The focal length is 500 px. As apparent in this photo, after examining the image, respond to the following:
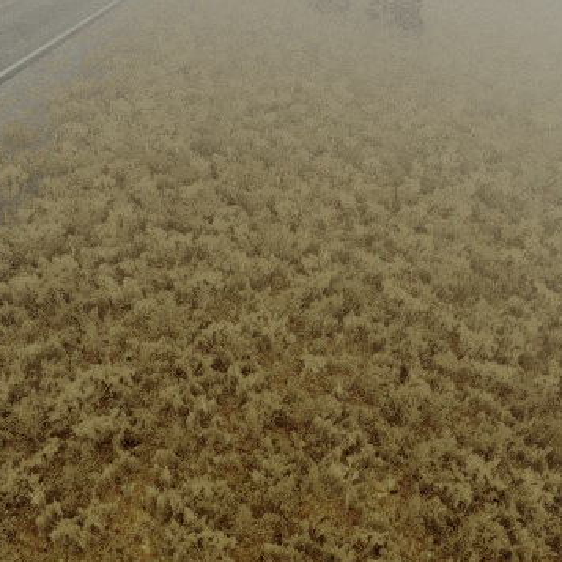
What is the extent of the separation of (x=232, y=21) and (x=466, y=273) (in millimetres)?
17170

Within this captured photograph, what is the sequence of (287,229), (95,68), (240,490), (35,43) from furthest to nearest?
(35,43), (95,68), (287,229), (240,490)

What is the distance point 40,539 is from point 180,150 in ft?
29.5

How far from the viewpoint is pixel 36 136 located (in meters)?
12.7

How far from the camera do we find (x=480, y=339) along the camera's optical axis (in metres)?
8.64

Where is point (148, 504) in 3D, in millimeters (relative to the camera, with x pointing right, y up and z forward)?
(-1600, -2675, 6523)

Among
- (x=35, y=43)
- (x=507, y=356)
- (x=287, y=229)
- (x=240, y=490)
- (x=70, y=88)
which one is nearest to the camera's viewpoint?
(x=240, y=490)

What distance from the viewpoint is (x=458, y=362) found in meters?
8.40

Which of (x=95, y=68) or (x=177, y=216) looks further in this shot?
(x=95, y=68)

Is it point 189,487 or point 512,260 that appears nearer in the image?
point 189,487

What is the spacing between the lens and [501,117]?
16.7 meters

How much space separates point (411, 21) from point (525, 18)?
10.6 m

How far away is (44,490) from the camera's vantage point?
6526mm

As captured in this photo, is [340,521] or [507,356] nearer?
[340,521]

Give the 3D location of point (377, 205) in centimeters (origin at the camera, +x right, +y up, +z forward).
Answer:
(220, 176, 1130)

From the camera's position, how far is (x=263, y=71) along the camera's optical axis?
18.0 m

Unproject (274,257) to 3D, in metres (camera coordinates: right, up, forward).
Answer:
(-0.11, 0.50, 9.82)

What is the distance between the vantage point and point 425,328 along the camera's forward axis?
8.69 m

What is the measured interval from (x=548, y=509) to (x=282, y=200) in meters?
7.06

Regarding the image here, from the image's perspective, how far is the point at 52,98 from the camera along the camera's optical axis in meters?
14.2

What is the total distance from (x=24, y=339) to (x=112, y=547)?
3.64m

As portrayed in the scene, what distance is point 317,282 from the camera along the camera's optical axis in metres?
9.47

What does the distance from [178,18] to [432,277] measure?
767 inches
